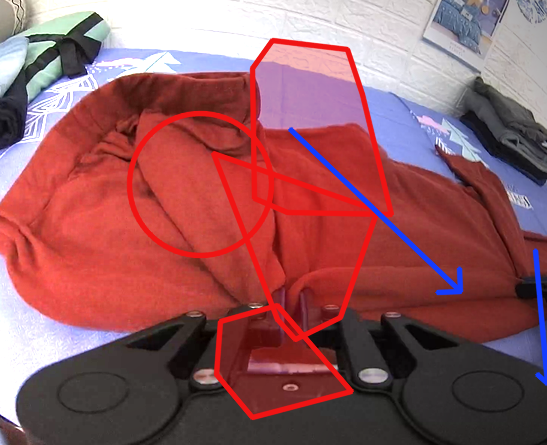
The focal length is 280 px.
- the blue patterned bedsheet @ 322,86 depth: 42.8 centimeters
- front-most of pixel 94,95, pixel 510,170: pixel 94,95
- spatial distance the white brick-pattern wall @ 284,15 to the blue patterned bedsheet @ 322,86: 19.3 centimeters
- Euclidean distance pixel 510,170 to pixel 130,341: 70.7 centimeters
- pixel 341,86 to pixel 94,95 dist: 41.3 centimeters
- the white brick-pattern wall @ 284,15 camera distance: 44.3 centimeters
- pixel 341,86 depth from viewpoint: 45.4 centimeters
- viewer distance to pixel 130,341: 7.0 centimeters
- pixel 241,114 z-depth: 20.0 centimeters
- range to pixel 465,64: 47.9 centimeters
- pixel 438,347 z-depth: 6.9 centimeters
